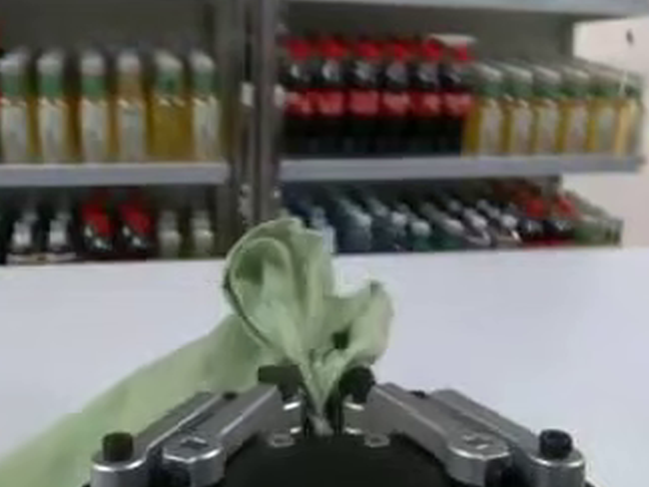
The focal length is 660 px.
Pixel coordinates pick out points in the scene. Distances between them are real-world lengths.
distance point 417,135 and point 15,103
0.81 m.
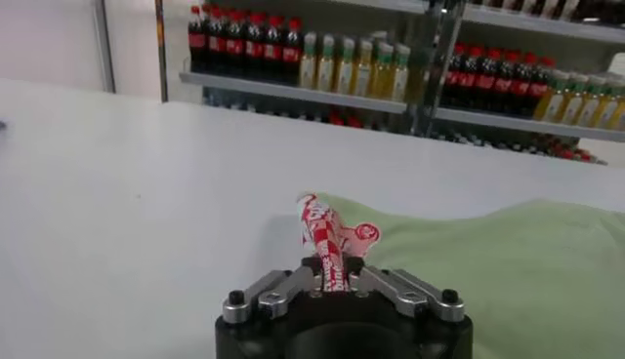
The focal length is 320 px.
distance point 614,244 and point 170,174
0.48 m.
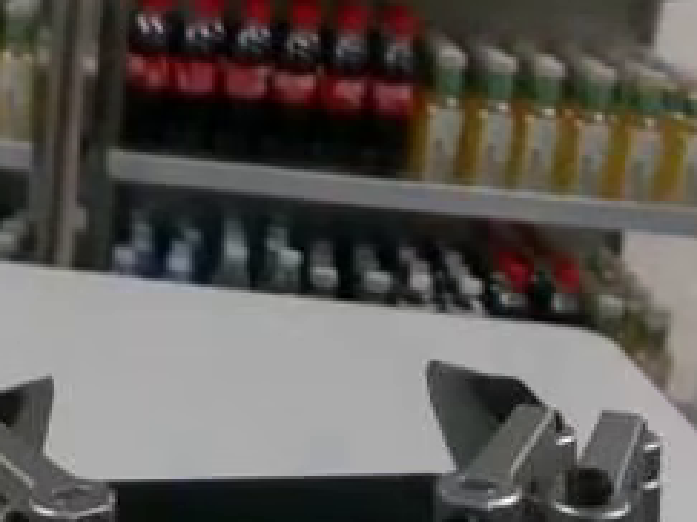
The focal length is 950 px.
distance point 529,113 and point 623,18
0.44 m.
